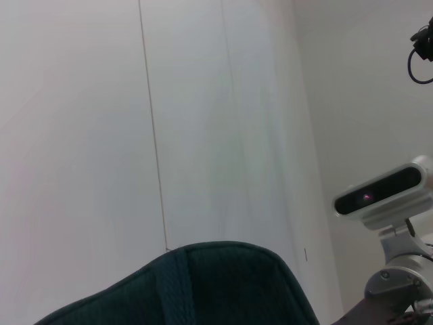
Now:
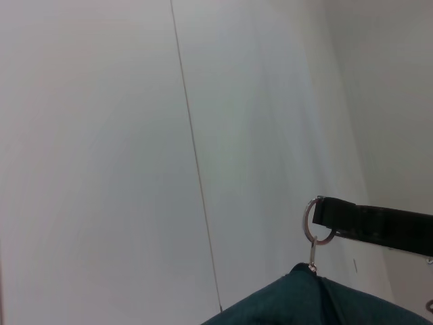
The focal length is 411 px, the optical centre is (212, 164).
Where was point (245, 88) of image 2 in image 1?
[210, 71]
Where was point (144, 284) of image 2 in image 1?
[91, 267]
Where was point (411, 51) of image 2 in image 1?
[372, 49]
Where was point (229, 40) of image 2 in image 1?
[196, 19]
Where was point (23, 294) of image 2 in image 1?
out of view
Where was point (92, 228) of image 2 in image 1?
[36, 206]
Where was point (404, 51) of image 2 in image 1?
[365, 49]
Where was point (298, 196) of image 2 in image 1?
[255, 184]
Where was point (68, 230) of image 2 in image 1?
[9, 206]
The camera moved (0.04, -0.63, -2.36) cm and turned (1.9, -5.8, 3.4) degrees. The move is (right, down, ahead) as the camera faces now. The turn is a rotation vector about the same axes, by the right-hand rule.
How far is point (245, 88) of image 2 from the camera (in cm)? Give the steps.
Match in image 1: (210, 71)
Lens distortion: small
With the camera's turn undone = (210, 71) rotated by (-1.9, 5.8, -3.4) degrees = (246, 84)
Parallax in y = 84 - 88 = -4 px, too small to triangulate
Depth by eye ~ 100.2 cm
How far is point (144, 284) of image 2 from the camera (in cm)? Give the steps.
Match in image 1: (91, 267)
Lens distortion: small
With the camera's turn undone = (91, 267) rotated by (-1.9, 5.8, -3.4) degrees = (141, 285)
Parallax in x = 141 - 144 = -3 px, too small to triangulate
Depth by eye ~ 58.7 cm
